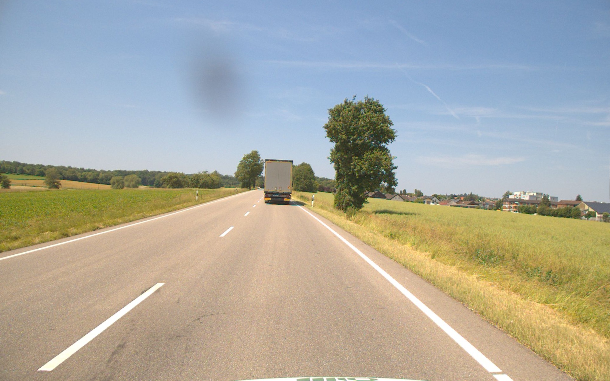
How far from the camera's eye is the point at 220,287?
313 inches

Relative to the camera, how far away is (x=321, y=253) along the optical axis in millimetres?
12471

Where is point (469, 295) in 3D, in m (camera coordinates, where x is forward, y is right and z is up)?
(7.44, 2.32, -1.49)

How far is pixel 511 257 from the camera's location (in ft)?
52.4

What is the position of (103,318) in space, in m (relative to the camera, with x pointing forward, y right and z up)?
(6.07, -2.45, -1.48)

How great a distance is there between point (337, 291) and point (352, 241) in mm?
7697

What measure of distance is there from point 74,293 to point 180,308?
1953 mm

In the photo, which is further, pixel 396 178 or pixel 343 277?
pixel 396 178

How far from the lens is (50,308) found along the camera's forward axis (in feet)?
21.2

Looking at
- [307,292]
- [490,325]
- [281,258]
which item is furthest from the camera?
[281,258]

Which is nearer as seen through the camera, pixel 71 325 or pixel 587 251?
pixel 71 325

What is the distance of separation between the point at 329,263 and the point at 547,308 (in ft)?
14.0

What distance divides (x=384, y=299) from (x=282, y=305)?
1.48m

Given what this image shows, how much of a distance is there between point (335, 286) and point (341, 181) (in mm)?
38476

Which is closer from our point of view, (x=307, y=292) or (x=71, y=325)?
(x=71, y=325)

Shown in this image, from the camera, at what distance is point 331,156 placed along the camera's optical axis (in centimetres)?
4921

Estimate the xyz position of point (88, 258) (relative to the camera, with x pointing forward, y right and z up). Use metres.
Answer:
(10.93, -4.71, -1.45)

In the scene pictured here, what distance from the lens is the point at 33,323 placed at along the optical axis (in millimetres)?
5836

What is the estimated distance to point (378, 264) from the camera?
10677 millimetres

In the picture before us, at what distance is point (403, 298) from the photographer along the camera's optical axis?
726 centimetres

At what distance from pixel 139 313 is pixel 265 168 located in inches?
1577

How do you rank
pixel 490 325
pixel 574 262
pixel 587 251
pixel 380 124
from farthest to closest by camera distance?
1. pixel 380 124
2. pixel 587 251
3. pixel 574 262
4. pixel 490 325

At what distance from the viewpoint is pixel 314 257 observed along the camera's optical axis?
11.5 m
